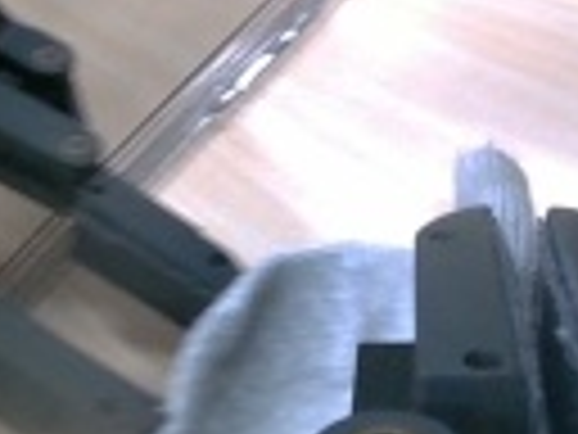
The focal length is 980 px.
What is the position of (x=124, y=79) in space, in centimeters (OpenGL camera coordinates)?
(-4.6, 4.0, -29.3)

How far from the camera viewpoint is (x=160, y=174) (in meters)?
0.259

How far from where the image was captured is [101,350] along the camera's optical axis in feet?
0.762

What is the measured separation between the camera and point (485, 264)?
8.8 cm

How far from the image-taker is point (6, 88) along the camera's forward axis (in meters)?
0.206

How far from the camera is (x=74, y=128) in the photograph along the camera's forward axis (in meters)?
0.206

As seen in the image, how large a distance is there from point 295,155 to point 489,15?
0.058 meters

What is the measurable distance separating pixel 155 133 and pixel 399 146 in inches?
3.01

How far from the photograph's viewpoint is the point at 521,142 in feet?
0.673

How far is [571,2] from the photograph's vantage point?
222mm

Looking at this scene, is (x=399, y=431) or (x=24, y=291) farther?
(x=24, y=291)

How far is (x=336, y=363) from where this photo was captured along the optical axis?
0.172m

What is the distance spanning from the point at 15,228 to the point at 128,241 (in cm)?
8.5

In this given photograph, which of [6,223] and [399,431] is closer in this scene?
[399,431]

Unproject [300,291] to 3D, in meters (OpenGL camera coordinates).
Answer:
(0.003, -0.013, -0.178)

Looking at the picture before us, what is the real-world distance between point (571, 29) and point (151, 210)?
0.331ft

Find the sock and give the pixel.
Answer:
[264,363]
